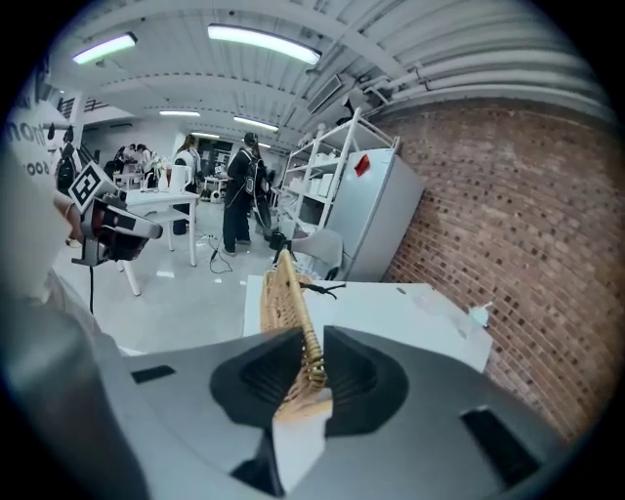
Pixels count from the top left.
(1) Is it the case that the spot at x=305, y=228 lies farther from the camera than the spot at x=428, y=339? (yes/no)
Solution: yes
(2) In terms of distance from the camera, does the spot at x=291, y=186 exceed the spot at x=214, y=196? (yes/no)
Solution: no
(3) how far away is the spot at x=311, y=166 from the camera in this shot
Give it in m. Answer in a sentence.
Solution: The camera sees the spot at x=311, y=166 at a depth of 2.02 m.
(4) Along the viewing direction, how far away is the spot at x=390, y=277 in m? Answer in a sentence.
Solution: From where the picture was taken, the spot at x=390, y=277 is about 1.40 m away.
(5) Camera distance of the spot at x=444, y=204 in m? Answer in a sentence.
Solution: In this image, the depth of the spot at x=444, y=204 is roughly 0.97 m.
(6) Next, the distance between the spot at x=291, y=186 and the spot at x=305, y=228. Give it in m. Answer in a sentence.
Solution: The spot at x=305, y=228 lies at a distance from the spot at x=291, y=186 of about 1.56 m.
